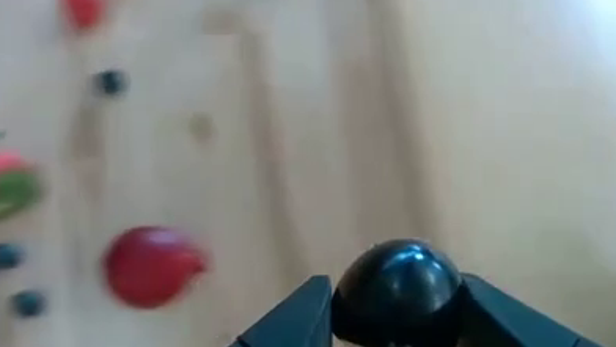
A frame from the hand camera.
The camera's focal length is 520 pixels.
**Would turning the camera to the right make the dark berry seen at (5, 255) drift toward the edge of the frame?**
Yes.

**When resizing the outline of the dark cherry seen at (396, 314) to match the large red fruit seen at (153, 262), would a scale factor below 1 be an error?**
Yes.

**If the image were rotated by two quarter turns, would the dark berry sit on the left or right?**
Right.

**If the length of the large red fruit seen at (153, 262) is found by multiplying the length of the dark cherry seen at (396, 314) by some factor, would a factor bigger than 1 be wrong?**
No.

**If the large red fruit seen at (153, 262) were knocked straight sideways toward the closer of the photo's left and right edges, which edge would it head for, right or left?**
Left.

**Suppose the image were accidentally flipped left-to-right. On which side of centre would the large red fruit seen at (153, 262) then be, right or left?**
Right.

